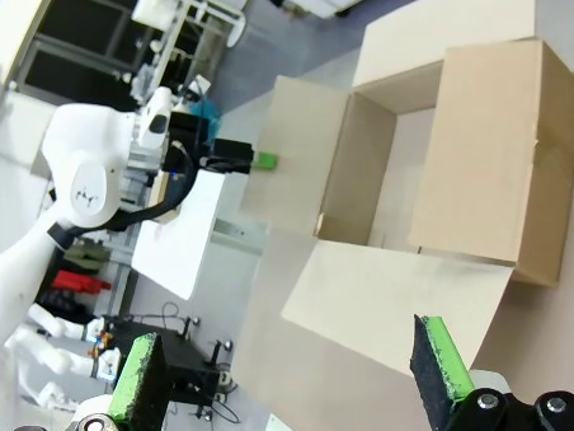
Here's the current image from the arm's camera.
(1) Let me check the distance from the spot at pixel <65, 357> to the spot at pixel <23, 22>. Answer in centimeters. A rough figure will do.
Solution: 336 cm.
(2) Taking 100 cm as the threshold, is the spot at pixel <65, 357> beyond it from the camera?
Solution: Yep.
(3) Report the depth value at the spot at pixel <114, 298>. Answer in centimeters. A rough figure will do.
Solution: 457 cm.
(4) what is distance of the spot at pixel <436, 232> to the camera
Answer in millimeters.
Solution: 463 mm.
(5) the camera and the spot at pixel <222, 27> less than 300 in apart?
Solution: Yep.
